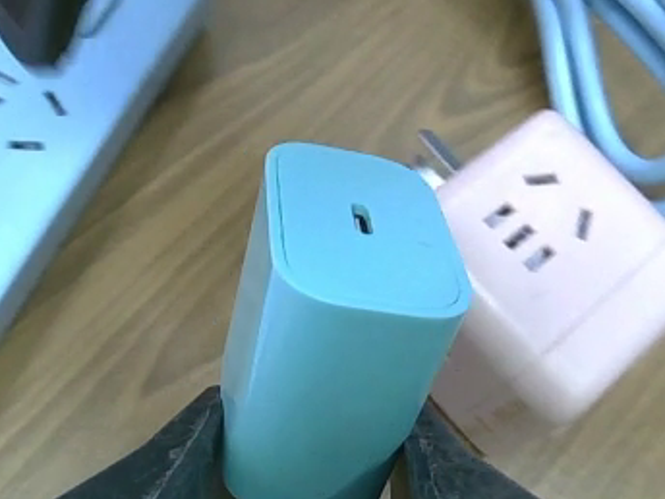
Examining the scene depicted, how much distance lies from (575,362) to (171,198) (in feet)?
0.403

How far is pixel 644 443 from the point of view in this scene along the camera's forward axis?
20.7 cm

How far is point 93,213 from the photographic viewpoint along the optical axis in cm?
21.4

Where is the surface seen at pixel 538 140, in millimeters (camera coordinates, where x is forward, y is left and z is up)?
(176, -47, 25)

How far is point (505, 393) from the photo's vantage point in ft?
0.528

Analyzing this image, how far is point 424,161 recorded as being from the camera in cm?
22.7

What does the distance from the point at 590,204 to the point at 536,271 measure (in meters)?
0.023

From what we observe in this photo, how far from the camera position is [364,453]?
0.108 meters

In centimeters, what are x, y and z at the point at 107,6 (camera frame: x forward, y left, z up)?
(20.6, 5.9, 6.4)

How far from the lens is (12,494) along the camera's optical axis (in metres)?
0.181

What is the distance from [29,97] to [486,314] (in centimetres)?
12.4

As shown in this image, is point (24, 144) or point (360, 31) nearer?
point (24, 144)

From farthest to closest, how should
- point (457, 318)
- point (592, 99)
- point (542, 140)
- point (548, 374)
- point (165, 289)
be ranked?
point (592, 99) → point (165, 289) → point (542, 140) → point (548, 374) → point (457, 318)

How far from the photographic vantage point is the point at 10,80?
0.193 meters

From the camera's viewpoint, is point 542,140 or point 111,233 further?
point 111,233

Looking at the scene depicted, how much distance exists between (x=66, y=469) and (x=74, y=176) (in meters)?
0.072

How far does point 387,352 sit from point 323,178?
31 mm

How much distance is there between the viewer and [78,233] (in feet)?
0.692

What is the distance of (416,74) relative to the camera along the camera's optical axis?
25.0 cm

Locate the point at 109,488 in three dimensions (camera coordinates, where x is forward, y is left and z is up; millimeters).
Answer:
(92, 28, -30)

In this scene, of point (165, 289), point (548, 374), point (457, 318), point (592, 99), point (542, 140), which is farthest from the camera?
point (592, 99)

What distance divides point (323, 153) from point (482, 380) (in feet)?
0.239

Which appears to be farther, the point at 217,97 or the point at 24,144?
the point at 217,97
